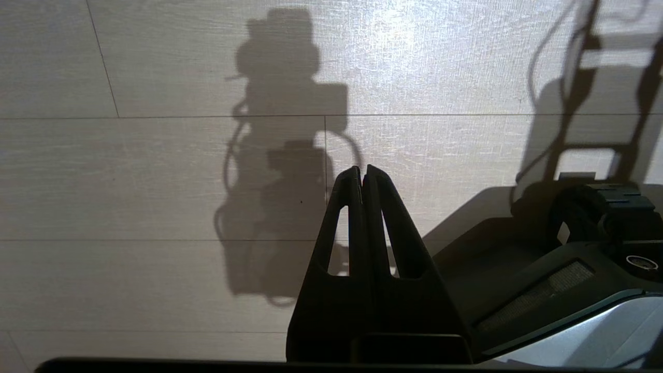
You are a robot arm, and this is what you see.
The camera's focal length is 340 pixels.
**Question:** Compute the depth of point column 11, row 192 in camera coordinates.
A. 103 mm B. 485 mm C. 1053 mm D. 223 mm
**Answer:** B

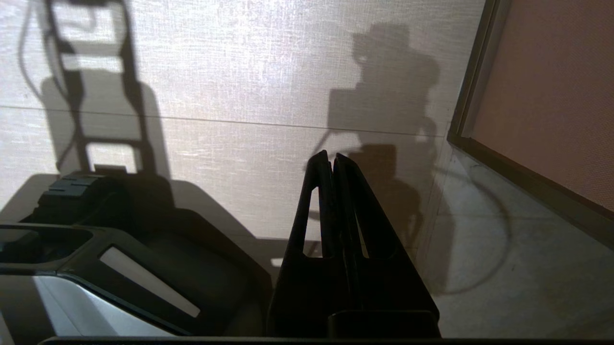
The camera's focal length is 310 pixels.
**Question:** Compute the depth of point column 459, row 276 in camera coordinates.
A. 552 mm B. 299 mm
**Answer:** A

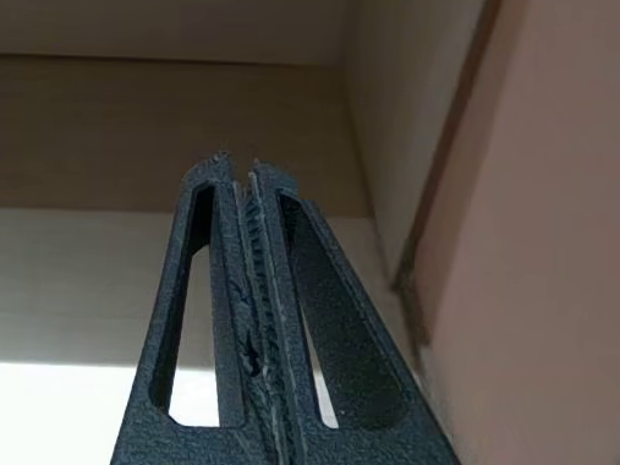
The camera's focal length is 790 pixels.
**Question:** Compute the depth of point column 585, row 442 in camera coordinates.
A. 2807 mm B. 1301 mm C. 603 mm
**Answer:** C

